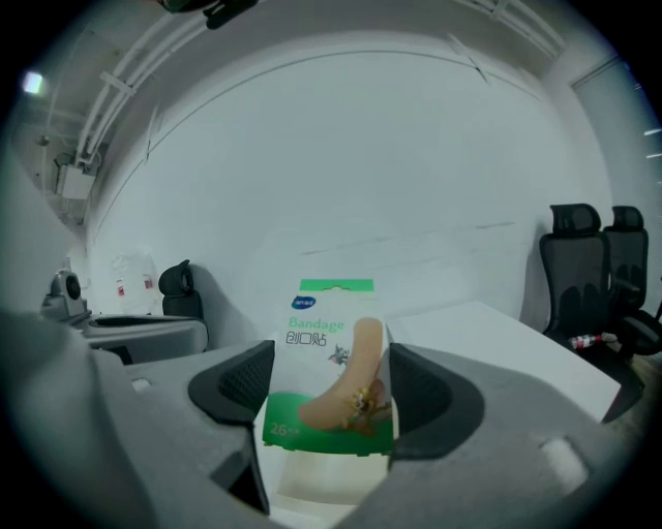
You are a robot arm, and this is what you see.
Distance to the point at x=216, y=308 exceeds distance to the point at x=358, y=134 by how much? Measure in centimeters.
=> 16.1
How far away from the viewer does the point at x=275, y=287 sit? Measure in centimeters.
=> 63.1
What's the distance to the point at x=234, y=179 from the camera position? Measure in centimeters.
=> 58.2
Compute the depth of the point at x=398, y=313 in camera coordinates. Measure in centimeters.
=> 59.1
